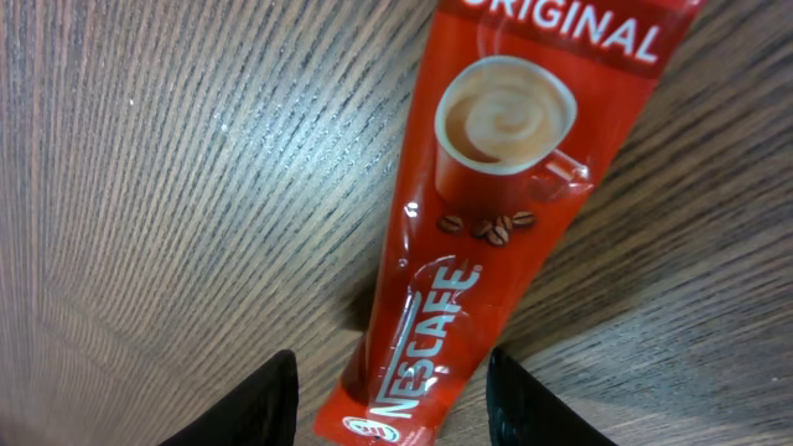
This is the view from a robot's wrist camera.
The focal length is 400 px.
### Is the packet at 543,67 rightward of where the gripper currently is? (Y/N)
Y

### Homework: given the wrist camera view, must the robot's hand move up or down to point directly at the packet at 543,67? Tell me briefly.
Nudge it up.

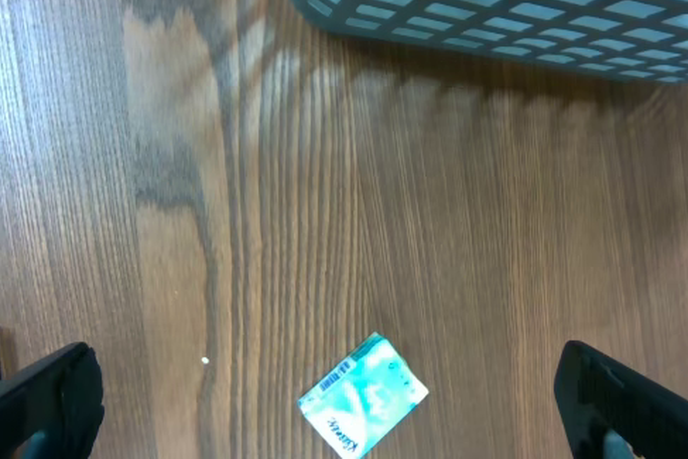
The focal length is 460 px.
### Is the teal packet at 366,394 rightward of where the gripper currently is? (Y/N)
Y

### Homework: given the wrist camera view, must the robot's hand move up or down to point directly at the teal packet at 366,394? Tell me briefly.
Nudge it down.

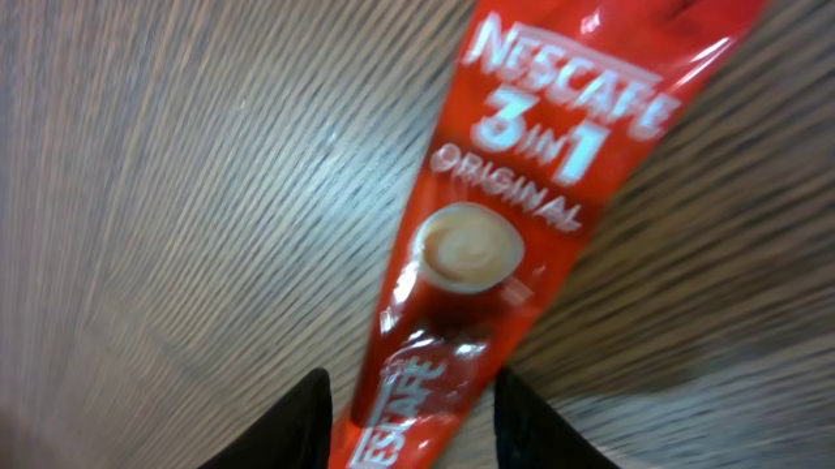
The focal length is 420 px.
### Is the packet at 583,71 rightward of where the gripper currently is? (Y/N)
Y

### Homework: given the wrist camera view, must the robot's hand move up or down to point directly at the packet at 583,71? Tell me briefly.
Nudge it up.

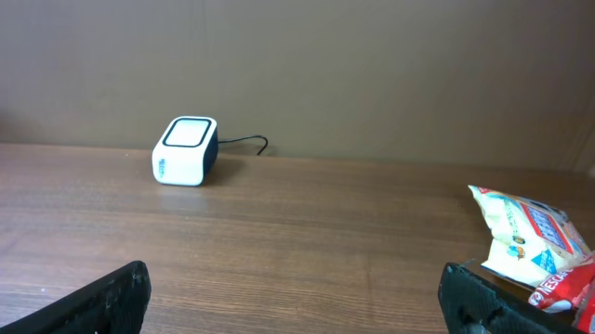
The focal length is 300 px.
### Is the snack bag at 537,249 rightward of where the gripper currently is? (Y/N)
Y

